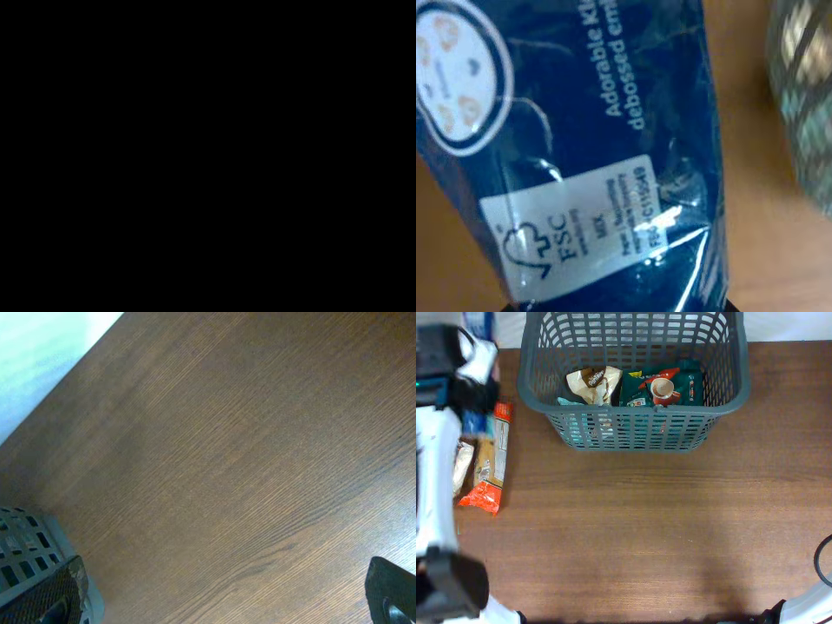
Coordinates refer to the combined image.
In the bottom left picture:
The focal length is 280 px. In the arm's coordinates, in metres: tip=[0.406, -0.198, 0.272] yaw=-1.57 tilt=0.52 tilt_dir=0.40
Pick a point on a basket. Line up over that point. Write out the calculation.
Basket: at (0, 559)
Going straight down, the gripper lands at: (274, 504)
Error right in the image: about -0.308 m
Error up in the image: about -0.063 m
Image right, in the arm's axes = (cos(yaw), sin(yaw)) = (cos(-1.57), sin(-1.57)) = (0.001, -1.000)
Image up, in the arm's axes = (-sin(yaw), cos(yaw)) = (1.000, 0.001)
Move = error right * image right + error up * image up = -0.308 * (0.001, -1.000) + (-0.063) * (1.000, 0.001) = (-0.063, 0.308) m
Target = tip + move = (0.406, -0.198) + (-0.063, 0.308) = (0.343, 0.110) m
Distance to move = sqrt((-0.063)^2 + 0.308^2) = 0.314 m
Lined up already (within 0.02 m)? 0.314 >= 0.02, so no
